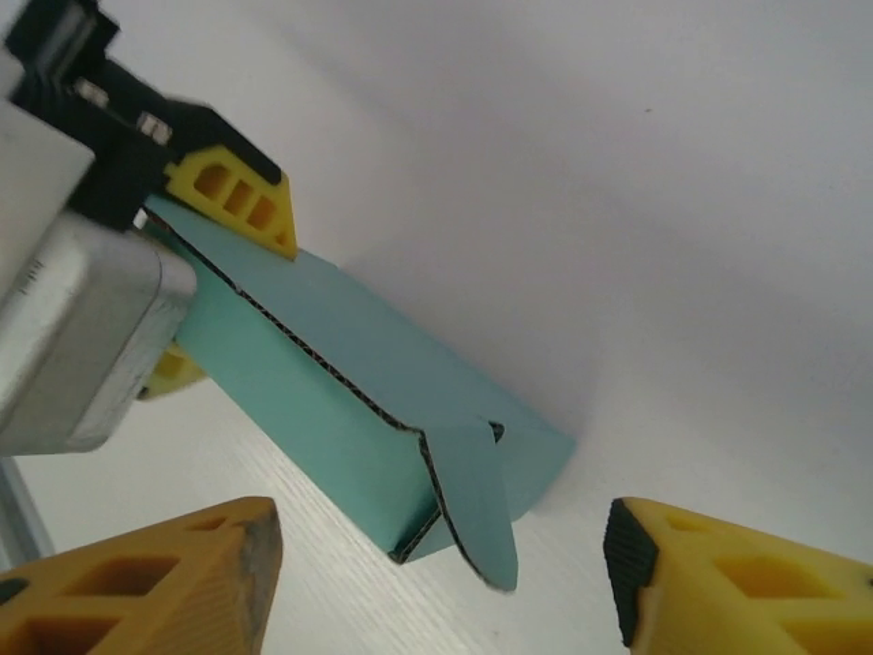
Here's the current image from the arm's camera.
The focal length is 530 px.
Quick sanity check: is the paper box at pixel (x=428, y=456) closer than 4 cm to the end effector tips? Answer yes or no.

yes

